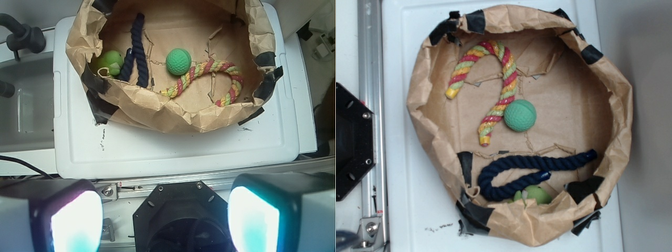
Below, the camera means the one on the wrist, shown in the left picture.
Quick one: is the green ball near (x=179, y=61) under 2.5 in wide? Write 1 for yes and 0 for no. 1
